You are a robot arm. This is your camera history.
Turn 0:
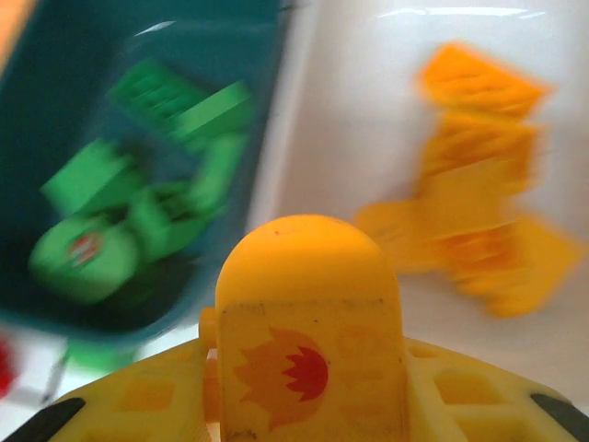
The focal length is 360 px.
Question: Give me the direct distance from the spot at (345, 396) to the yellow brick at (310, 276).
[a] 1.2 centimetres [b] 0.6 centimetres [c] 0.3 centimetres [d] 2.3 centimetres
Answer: [d] 2.3 centimetres

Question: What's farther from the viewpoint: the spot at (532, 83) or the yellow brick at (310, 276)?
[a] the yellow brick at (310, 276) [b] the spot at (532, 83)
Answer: [b] the spot at (532, 83)

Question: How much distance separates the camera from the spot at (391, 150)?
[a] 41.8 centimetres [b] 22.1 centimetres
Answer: [b] 22.1 centimetres

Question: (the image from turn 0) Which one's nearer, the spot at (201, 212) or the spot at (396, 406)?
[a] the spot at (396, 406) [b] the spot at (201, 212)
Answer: [a] the spot at (396, 406)

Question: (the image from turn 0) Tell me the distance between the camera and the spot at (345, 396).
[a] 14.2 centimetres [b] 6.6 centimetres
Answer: [b] 6.6 centimetres

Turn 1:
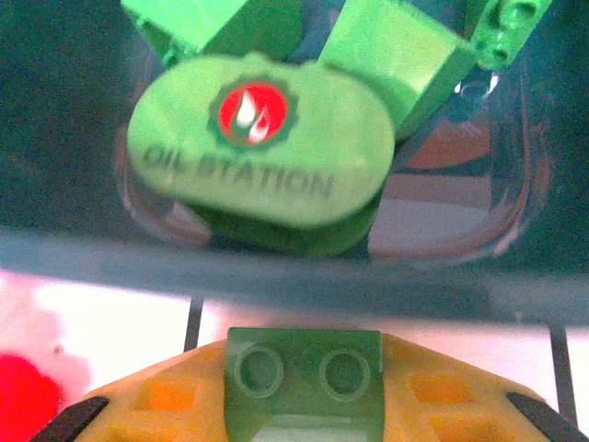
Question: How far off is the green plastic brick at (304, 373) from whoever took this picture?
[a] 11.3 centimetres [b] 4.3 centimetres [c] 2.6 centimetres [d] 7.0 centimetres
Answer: [d] 7.0 centimetres

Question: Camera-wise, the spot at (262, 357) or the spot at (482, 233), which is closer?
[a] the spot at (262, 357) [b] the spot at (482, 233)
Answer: [a] the spot at (262, 357)

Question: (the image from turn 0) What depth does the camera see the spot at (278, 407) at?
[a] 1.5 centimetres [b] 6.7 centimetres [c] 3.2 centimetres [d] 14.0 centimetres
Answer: [b] 6.7 centimetres

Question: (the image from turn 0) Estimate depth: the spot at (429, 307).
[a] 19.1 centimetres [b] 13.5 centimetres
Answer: [a] 19.1 centimetres

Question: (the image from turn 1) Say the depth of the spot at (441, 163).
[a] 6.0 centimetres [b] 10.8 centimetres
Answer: [b] 10.8 centimetres

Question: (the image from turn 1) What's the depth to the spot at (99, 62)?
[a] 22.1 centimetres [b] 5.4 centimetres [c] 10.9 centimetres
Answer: [c] 10.9 centimetres

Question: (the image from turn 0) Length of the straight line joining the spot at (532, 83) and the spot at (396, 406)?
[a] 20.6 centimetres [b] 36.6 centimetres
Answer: [a] 20.6 centimetres

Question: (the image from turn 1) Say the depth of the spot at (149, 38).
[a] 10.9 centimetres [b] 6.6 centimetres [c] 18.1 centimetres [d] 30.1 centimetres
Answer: [a] 10.9 centimetres

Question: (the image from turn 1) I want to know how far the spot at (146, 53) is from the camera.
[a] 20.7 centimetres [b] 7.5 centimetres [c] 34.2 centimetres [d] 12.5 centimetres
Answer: [d] 12.5 centimetres

